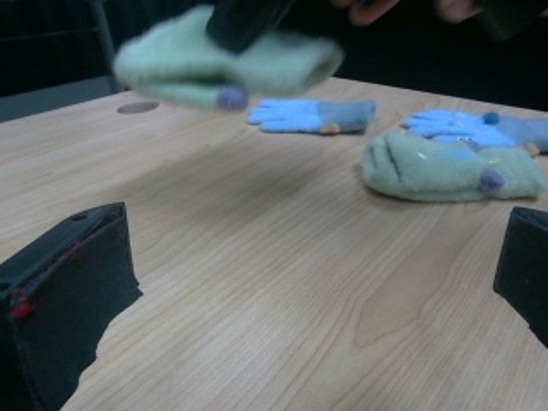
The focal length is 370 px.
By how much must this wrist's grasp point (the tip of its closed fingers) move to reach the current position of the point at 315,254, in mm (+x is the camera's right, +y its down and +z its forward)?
(12, 19, 92)

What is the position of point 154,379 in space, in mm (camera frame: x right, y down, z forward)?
(-47, 68, 146)

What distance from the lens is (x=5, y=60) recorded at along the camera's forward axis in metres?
1.41

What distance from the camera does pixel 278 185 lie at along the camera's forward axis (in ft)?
0.90

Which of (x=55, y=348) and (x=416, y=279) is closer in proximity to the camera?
(x=55, y=348)

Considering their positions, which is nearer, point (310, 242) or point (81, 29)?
point (310, 242)

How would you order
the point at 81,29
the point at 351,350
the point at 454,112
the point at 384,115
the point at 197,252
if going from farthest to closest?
1. the point at 81,29
2. the point at 384,115
3. the point at 454,112
4. the point at 197,252
5. the point at 351,350

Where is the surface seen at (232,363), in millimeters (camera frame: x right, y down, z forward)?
(-17, 64, 150)

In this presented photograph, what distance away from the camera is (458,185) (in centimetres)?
24.1

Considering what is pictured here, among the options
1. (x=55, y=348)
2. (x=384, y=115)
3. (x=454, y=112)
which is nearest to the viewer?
(x=55, y=348)

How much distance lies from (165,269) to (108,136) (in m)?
0.23

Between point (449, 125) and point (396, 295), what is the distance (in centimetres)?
21.5

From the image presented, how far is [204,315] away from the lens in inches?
6.77

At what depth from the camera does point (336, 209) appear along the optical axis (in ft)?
0.80

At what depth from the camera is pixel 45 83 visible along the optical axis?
59.75 inches

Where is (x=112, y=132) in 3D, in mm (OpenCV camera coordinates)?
(-169, -76, 389)

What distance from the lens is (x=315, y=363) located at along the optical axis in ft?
0.49

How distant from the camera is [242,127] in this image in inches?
15.08

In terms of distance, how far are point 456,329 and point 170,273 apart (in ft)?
0.46

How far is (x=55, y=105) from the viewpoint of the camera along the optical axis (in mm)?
1571

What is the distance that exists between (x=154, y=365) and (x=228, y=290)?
0.160 ft

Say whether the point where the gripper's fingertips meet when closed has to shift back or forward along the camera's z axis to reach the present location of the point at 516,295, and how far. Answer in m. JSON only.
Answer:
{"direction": "back", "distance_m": 0.031}

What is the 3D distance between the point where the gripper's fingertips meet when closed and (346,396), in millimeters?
69

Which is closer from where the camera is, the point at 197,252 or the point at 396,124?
the point at 197,252

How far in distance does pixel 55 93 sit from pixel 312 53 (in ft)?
5.54

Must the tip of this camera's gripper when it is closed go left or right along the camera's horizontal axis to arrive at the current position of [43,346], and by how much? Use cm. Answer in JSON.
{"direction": "left", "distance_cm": 5.0}
